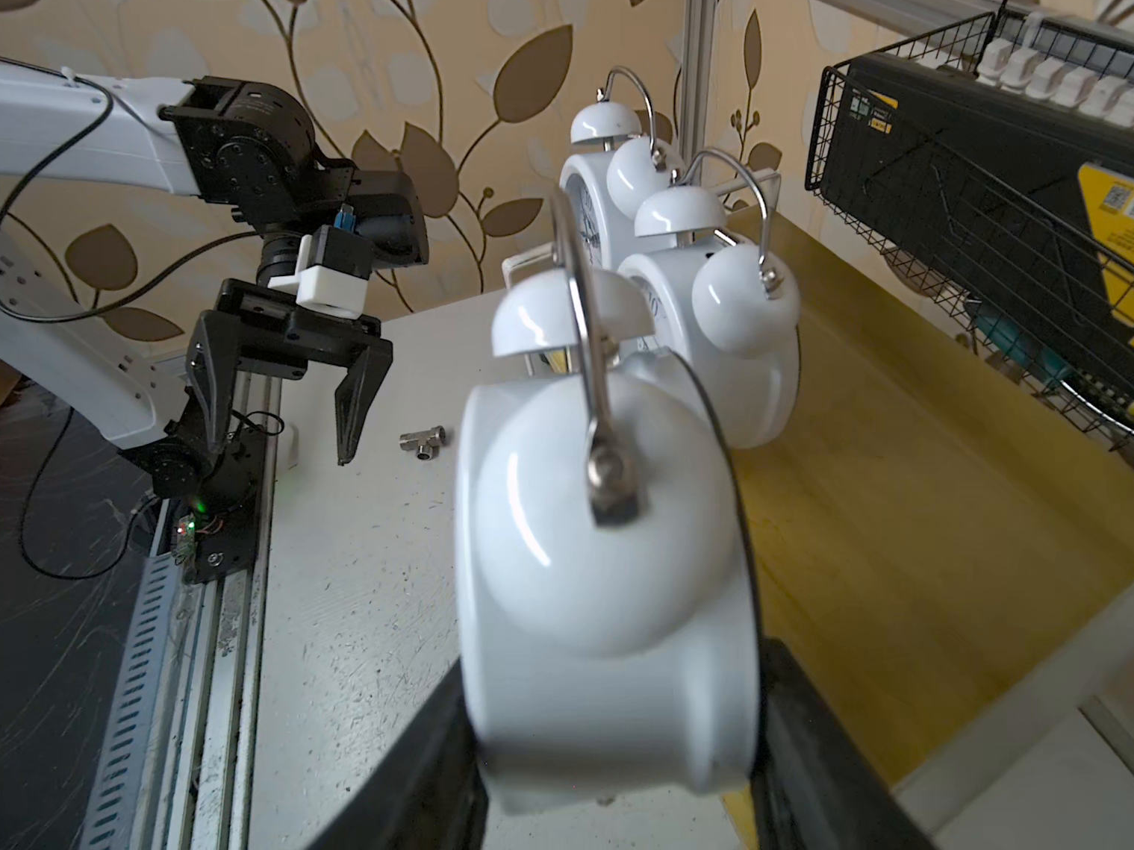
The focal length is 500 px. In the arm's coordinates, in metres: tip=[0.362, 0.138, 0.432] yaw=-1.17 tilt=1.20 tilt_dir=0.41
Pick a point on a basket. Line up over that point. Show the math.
Basket: at (1051, 301)
Where the gripper would land: (623, 763)
Offset right in the picture ~ 0.221 m
Offset up in the picture ~ 0.180 m
Picture right, in the arm's axes = (cos(yaw), sin(yaw)) = (cos(-1.17), sin(-1.17)) = (0.390, -0.921)
Picture up, in the arm's axes = (-sin(yaw), cos(yaw)) = (0.921, 0.390)
Move = offset right * picture right + offset up * picture up = 0.221 * (0.390, -0.921) + 0.180 * (0.921, 0.390) = (0.252, -0.133) m
Target = tip + move = (0.362, 0.138) + (0.252, -0.133) = (0.614, 0.005) m
Length of the move = sqrt(0.252**2 + (-0.133)**2) = 0.285 m
Lined up to begin with (within 0.02 m)? 0.285 >= 0.02, so no
